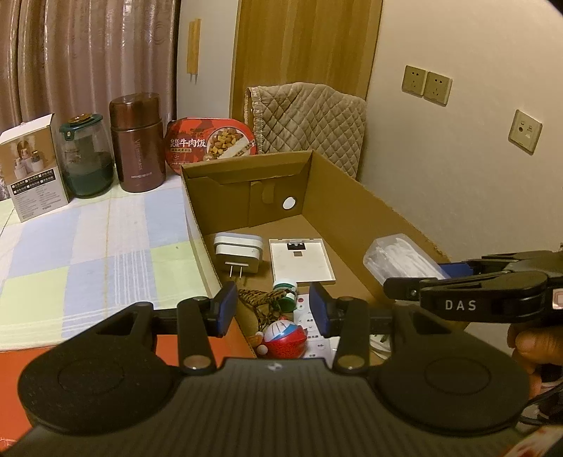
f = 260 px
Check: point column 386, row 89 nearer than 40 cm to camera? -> Nope
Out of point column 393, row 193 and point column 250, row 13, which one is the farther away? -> Point column 393, row 193
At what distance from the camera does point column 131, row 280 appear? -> 32.7 cm
